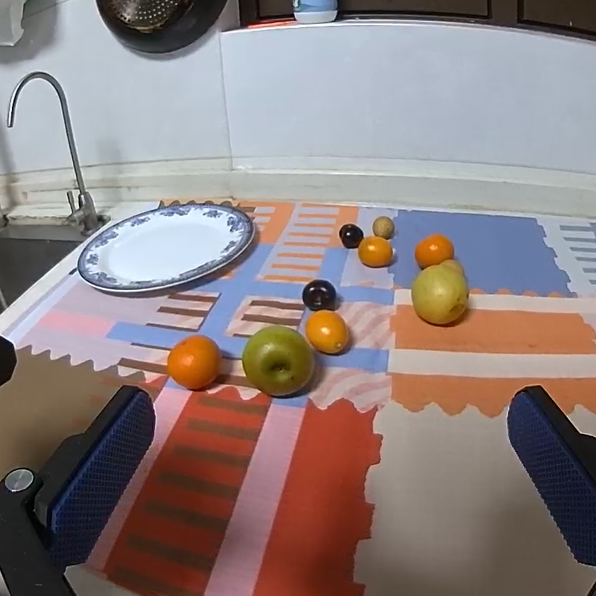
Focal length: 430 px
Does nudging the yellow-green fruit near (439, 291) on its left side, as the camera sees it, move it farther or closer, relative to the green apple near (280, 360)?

farther

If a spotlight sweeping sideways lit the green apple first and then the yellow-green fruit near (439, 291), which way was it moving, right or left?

right

